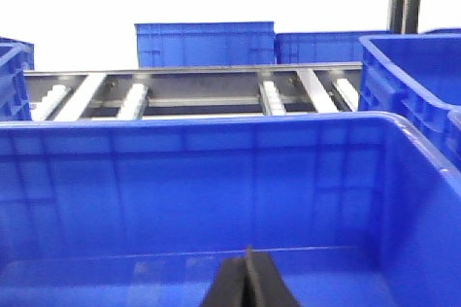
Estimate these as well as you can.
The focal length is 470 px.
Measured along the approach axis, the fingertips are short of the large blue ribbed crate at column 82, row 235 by 13.4 inches.
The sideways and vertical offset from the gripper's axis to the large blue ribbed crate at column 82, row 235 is 6.4 inches left and 6.9 inches down.
